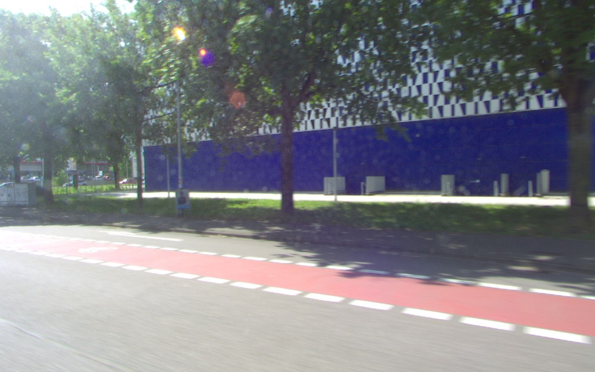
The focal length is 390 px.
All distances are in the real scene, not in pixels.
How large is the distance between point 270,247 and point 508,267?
5600mm

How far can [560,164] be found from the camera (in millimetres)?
22579

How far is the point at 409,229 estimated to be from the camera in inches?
507

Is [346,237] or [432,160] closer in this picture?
[346,237]

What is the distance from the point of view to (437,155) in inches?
1039

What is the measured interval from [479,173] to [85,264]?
23.4 m

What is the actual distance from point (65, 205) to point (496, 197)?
2657 cm

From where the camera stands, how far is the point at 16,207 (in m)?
26.5

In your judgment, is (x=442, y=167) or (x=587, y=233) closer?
(x=587, y=233)

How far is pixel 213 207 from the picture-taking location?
22271 millimetres

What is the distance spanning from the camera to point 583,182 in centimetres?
1064

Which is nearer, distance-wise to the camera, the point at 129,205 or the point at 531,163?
the point at 531,163

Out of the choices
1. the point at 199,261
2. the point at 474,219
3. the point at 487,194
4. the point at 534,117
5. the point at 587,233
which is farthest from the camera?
the point at 487,194

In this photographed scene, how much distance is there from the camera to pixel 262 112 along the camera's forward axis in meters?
16.3

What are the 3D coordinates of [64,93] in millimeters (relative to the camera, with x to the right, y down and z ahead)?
(-11531, -4384, 19713)

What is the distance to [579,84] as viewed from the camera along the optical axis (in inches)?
414

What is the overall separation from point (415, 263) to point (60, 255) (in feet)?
26.0

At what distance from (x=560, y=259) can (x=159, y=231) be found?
40.3 ft

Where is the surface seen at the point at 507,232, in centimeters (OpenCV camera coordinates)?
(615, 131, 1142)

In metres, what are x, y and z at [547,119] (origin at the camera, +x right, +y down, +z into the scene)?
(14.68, -3.78, 22.90)

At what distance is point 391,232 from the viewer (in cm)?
1249

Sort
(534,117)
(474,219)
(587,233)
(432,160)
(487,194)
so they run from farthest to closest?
1. (432,160)
2. (487,194)
3. (534,117)
4. (474,219)
5. (587,233)

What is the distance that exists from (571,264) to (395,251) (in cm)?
361
